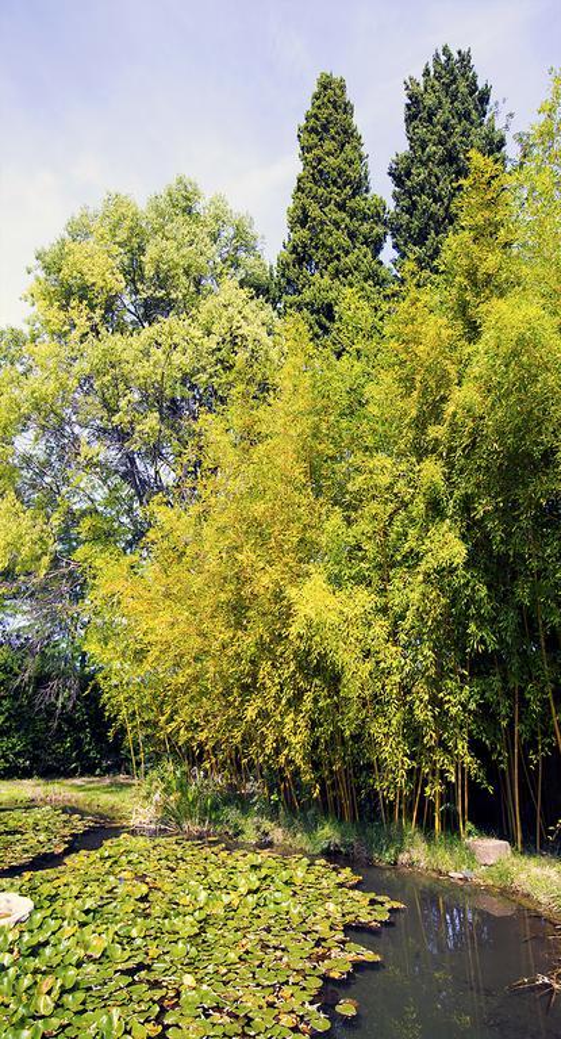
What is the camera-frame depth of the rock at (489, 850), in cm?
491.0
